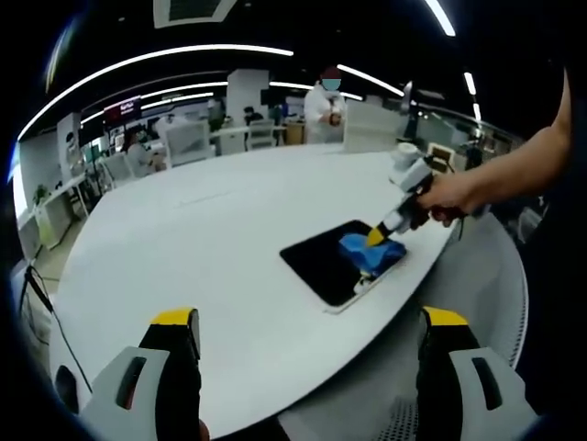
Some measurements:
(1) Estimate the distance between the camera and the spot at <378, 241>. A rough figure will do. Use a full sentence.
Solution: By my estimate, the spot at <378, 241> is 341 millimetres from the camera.
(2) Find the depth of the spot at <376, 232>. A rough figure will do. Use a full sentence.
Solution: The scene depth at the spot at <376, 232> is 341 millimetres.
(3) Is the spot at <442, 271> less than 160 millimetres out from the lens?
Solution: No
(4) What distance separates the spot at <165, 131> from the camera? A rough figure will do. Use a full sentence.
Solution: The depth of the spot at <165, 131> is 1407 millimetres.
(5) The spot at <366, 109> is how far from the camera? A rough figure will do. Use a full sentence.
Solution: The spot at <366, 109> lies at roughly 1138 millimetres from the camera.
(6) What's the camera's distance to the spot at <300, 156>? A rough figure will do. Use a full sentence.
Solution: From the lens, the spot at <300, 156> is about 1070 millimetres away.
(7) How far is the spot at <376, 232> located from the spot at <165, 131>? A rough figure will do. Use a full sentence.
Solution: The segment joining the spot at <376, 232> and the spot at <165, 131> has a length of 2060 millimetres.
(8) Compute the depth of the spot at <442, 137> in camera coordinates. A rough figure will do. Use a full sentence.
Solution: In camera coordinates, the spot at <442, 137> has a depth of 4148 millimetres.
